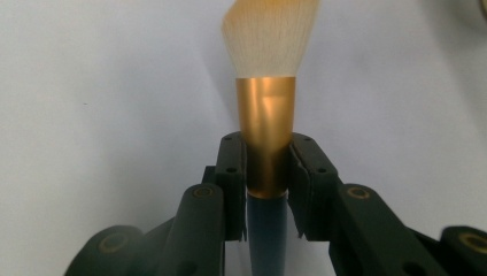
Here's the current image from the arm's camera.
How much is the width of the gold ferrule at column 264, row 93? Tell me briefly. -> Around 0.016 meters across.
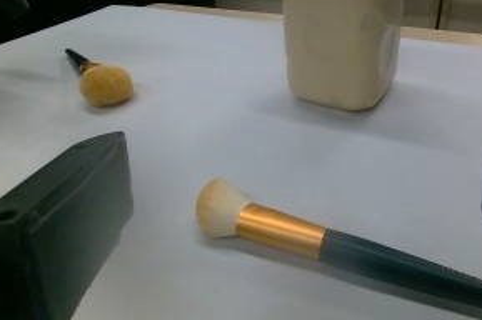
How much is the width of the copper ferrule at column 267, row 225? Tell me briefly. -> Around 0.018 meters across.
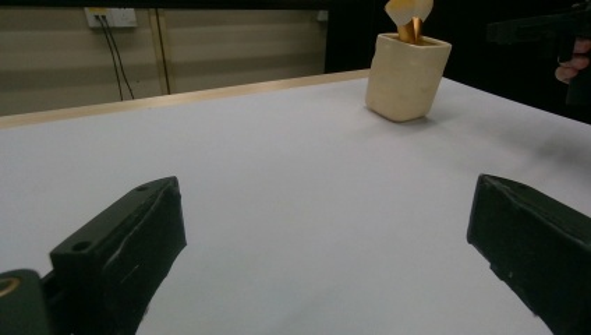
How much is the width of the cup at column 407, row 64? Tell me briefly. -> Around 0.098 meters across.
